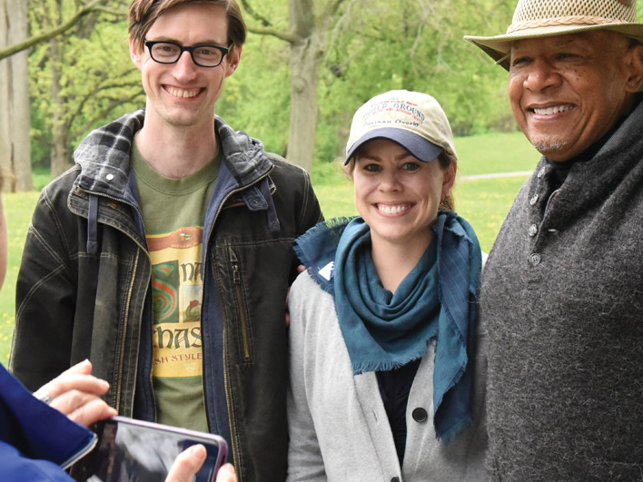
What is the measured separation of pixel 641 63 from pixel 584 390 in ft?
3.05

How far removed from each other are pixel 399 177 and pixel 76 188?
1.05 metres

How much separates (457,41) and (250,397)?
23.5m

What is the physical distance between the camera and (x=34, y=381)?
9.69 feet

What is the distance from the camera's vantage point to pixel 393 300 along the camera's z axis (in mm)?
2774

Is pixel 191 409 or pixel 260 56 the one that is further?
pixel 260 56

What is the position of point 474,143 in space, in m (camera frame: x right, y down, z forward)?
(9.04, -5.74, 52.87)

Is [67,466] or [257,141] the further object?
[257,141]

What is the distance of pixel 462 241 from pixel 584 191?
623mm

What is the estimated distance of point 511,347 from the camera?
95.1 inches

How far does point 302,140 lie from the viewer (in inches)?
834

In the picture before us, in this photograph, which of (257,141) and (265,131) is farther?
(265,131)

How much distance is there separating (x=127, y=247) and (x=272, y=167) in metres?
0.58

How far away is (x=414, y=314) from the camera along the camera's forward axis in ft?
8.90

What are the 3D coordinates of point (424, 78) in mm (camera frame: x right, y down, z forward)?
(3253, -5129, 28229)

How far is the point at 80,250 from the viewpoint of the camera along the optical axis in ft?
9.57

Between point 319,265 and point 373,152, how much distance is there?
16.2 inches

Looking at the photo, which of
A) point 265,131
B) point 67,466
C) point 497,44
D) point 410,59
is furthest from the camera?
point 265,131

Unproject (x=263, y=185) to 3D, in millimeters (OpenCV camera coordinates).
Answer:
(-198, -190, 3081)

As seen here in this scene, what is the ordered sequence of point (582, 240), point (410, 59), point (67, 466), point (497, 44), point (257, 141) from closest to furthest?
point (67, 466), point (582, 240), point (497, 44), point (257, 141), point (410, 59)

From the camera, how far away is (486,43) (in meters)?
2.78

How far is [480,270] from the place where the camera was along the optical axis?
282 centimetres

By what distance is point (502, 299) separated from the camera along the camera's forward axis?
98.1 inches
